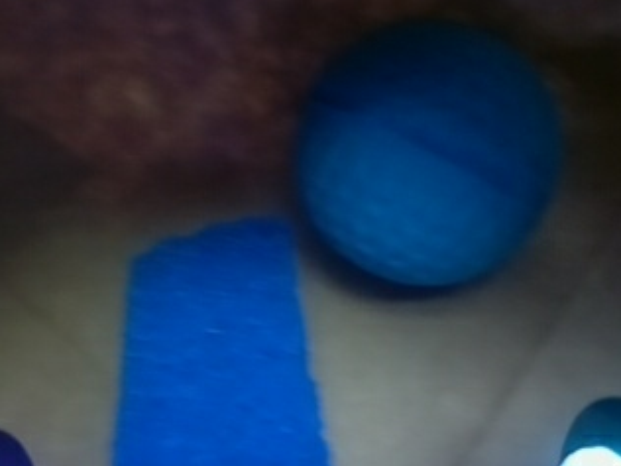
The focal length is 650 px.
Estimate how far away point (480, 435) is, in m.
0.10
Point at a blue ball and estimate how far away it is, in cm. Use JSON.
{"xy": [429, 150], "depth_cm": 8.8}
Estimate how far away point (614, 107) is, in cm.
11.3
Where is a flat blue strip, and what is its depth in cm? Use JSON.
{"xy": [230, 465], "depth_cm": 7.8}
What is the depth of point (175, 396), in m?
0.08
